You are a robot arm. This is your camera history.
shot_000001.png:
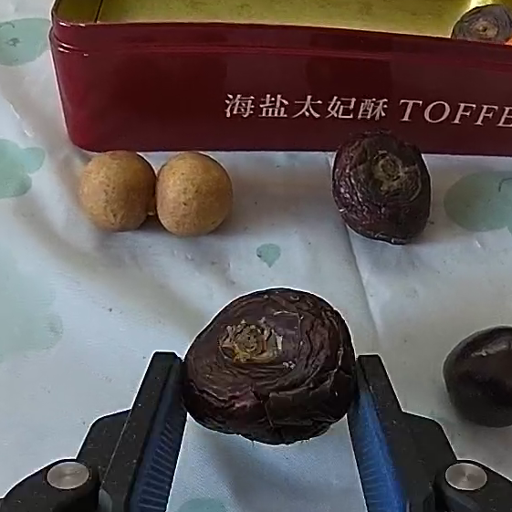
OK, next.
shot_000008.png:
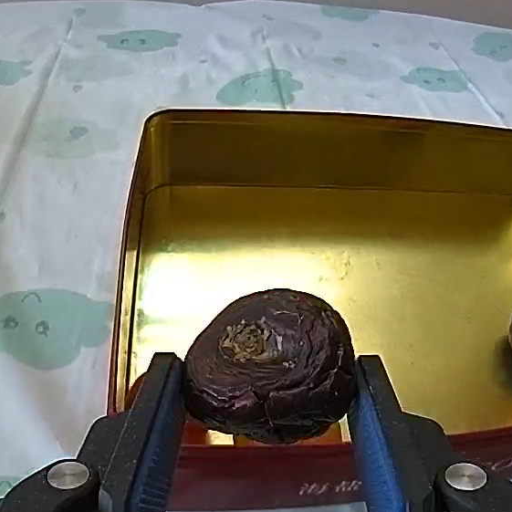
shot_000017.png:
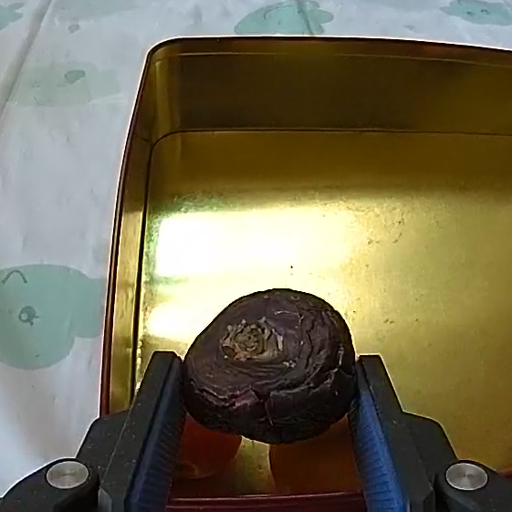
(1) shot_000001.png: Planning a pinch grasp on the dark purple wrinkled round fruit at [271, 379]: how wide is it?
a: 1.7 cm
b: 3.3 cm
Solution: b: 3.3 cm
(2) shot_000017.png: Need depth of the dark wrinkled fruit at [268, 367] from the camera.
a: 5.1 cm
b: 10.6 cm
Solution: b: 10.6 cm
